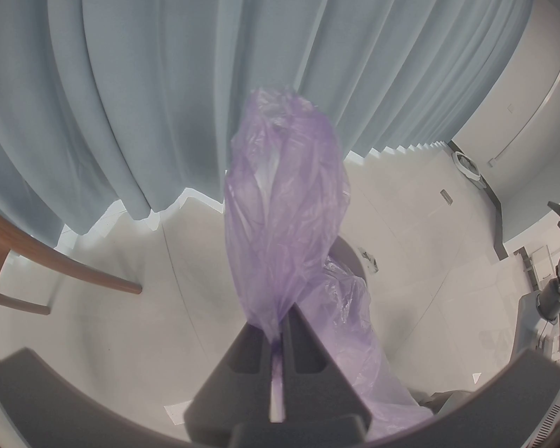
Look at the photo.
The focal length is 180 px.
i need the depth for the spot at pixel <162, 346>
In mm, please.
Approximately 350 mm.
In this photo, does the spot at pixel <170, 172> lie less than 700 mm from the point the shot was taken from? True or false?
True.
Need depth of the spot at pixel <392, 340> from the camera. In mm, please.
Approximately 486 mm.
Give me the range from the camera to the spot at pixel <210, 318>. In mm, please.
Approximately 418 mm.
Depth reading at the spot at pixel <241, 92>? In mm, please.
Approximately 372 mm.
